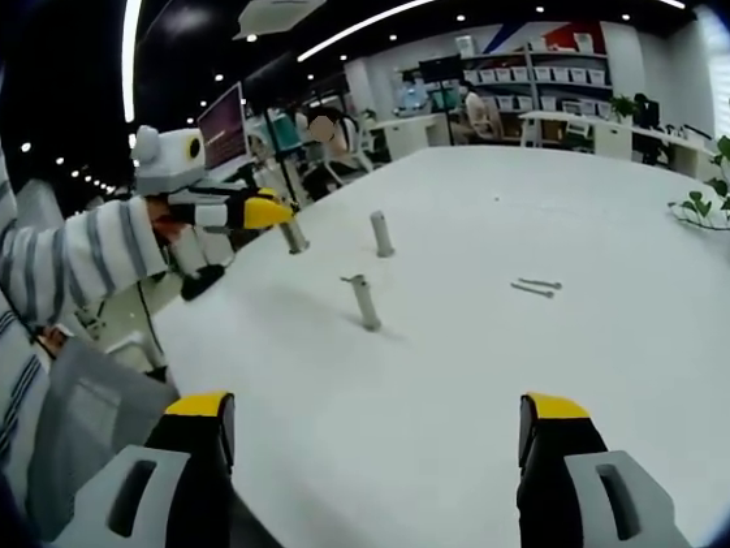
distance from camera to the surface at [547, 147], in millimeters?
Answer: 3485 mm
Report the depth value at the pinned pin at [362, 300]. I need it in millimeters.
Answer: 266 mm
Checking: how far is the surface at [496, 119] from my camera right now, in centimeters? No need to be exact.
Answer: 348 cm
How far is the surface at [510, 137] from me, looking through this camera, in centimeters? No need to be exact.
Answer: 386 cm
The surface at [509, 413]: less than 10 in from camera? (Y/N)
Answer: Y
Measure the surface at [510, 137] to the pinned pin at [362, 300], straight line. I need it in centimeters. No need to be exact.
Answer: 498 cm
